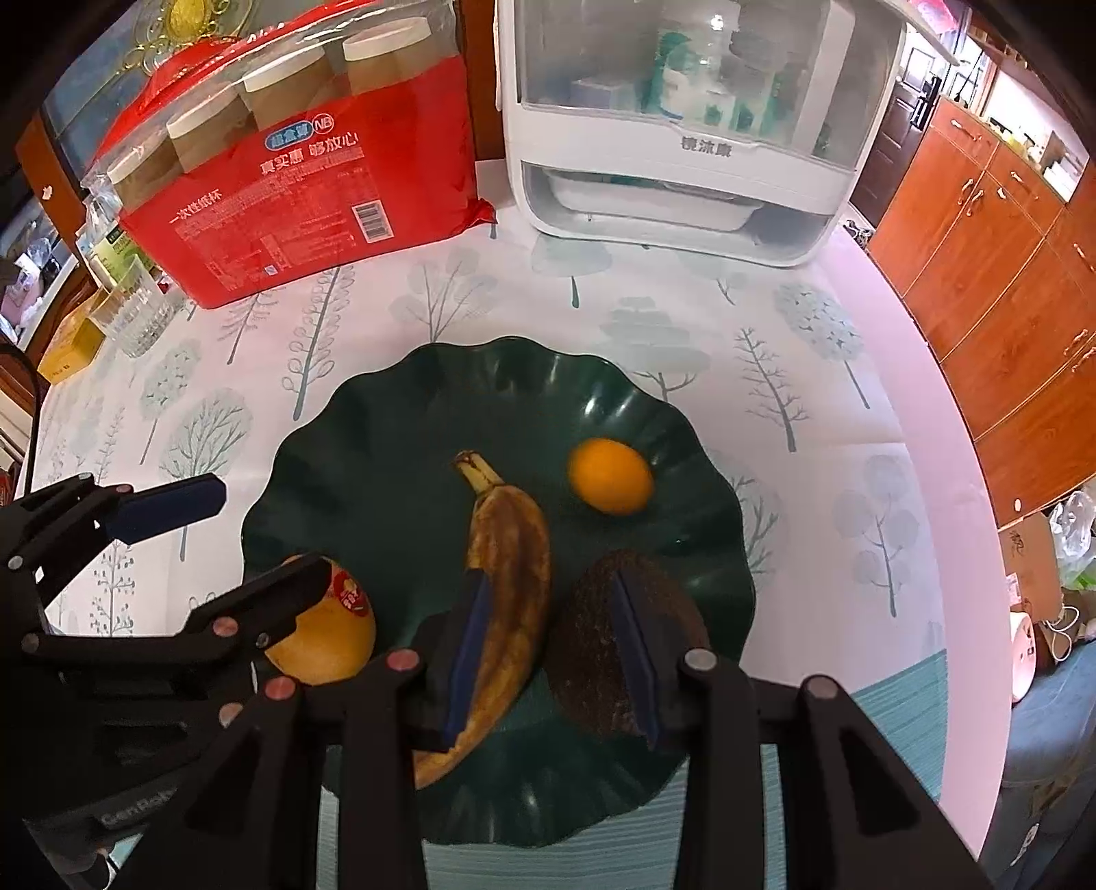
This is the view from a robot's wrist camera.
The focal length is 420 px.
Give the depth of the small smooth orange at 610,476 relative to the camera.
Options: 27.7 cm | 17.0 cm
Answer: 17.0 cm
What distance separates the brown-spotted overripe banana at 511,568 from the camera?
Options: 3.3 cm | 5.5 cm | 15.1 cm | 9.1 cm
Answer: 15.1 cm
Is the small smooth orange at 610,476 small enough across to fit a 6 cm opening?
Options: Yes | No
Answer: Yes
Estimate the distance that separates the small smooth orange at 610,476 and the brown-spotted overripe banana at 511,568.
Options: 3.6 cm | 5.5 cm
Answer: 5.5 cm
